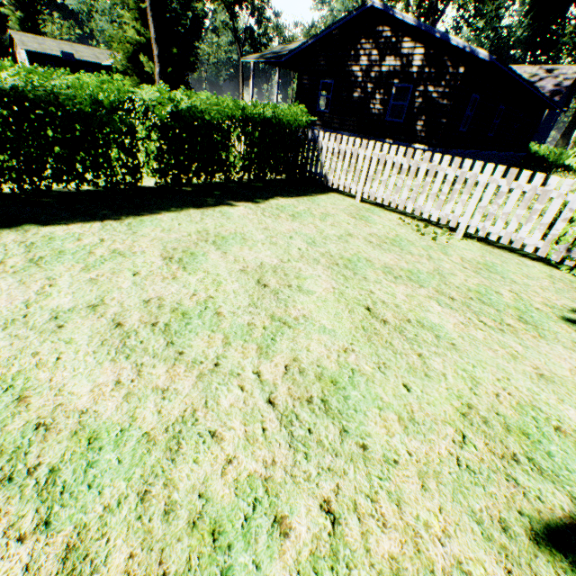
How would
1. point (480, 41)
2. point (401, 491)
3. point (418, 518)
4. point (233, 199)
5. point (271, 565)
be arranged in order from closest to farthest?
point (271, 565)
point (418, 518)
point (401, 491)
point (233, 199)
point (480, 41)

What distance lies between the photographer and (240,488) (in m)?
1.57

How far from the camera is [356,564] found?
1.36 meters

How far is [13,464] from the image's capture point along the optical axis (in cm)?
153

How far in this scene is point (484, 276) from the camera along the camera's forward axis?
436 centimetres

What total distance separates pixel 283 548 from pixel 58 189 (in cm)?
660

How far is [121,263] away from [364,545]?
3.46 meters

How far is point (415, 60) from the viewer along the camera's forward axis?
13.6m

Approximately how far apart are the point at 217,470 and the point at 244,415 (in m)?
0.37

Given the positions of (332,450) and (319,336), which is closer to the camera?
(332,450)

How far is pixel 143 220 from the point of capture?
459cm

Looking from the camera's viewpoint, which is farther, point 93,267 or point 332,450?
point 93,267

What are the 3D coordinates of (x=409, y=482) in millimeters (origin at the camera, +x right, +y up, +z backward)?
(720, -1150, -1700)

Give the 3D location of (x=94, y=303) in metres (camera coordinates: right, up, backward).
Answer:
(-1.83, -0.15, -2.72)

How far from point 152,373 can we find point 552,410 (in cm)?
313

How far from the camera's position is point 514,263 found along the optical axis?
5.01 metres

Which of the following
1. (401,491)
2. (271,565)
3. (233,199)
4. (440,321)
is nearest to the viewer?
(271,565)

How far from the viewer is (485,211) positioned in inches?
324

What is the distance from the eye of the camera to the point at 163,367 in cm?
219

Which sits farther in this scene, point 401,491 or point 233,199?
point 233,199

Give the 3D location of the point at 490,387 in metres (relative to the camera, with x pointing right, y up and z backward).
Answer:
(1.71, -0.84, -2.43)

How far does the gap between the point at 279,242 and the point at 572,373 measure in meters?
3.67

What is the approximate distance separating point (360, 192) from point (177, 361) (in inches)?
249
